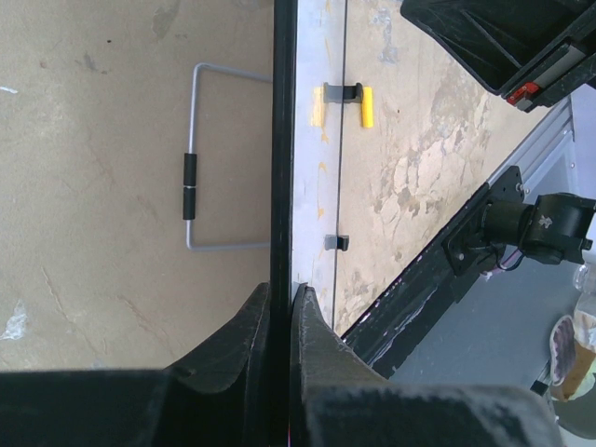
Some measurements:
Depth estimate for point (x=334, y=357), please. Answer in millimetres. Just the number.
82
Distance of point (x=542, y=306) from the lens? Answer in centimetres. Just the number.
79.2
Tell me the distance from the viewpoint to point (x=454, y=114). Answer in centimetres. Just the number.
52.5
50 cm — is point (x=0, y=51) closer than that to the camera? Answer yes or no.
Yes.
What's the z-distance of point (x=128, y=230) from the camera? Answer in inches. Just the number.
12.4
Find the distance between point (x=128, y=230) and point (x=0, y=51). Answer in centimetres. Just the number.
14.0
